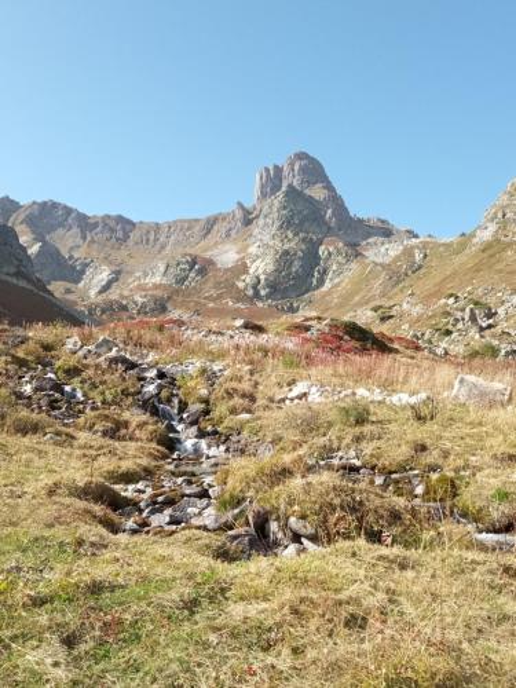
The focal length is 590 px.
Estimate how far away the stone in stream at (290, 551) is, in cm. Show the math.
Edges: (280, 554), (303, 546)
Real size ≈ 30.4 cm
Apparent size = √((303 - 280)² + (554 - 546)²) = 24 px
Distance = focal length × real size / apparent size = 590 × 30.4 / 24 = 747.3 cm
